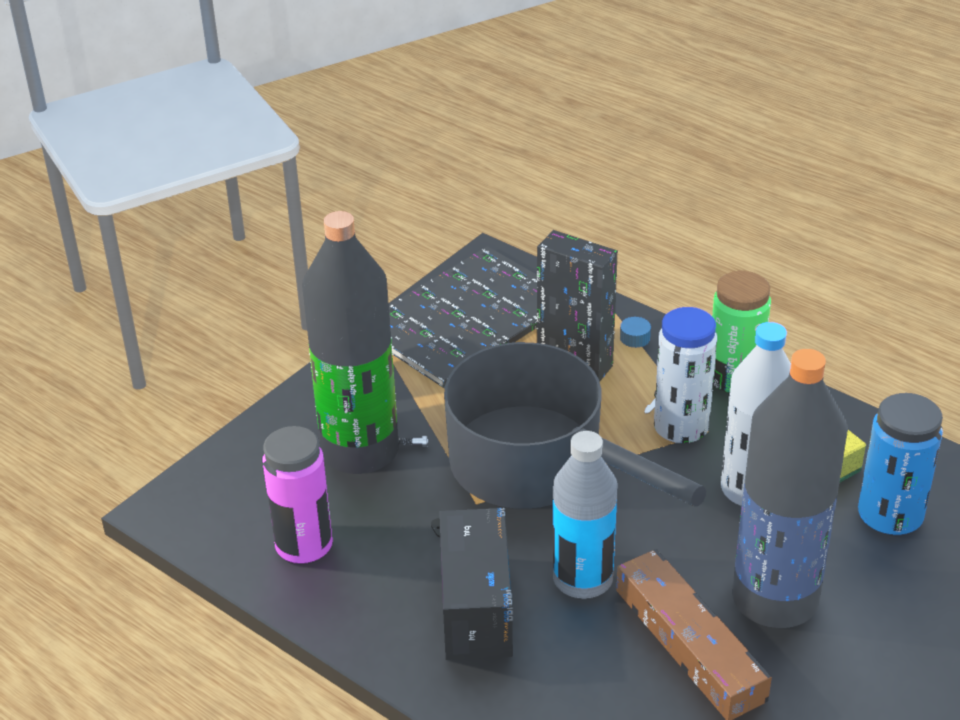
Which one is closer to the lens, the pot at column 532, row 411 or the box at column 476, row 584, in this image? Use a full sentence.
Of the two, the pot at column 532, row 411 and the box at column 476, row 584, the one nearest the camera is the box.
The book at column 463, row 313 or the surface at column 918, row 428, farther from camera? Use a full sentence.
Of the book at column 463, row 313 and the surface at column 918, row 428, the one sitting further away is the book at column 463, row 313.
what is distance of the bottle at column 789, row 497 to the camera
Use a full sentence.
The bottle at column 789, row 497 sits 151 centimeters from the camera.
Estimate the camera's range to the surface at column 331, row 248. Use a full sentence.
The depth of the surface at column 331, row 248 is 165 centimeters.
quick check: the surface at column 475, row 546 or the surface at column 437, row 354 closer to cam? Use a full sentence.
Weighing the surface at column 475, row 546 against the surface at column 437, row 354 for camera distance, the nearer is the surface at column 475, row 546.
The surface at column 250, row 445 or the surface at column 445, row 579: which one is nearer the camera? Use a full sentence.
Depth-wise, of the surface at column 250, row 445 and the surface at column 445, row 579, the nearer is the surface at column 445, row 579.
How far off is the surface at column 618, row 530 from whoever took this picture? Use a full sentence.
Looking through the camera, the surface at column 618, row 530 is about 173 centimeters away.
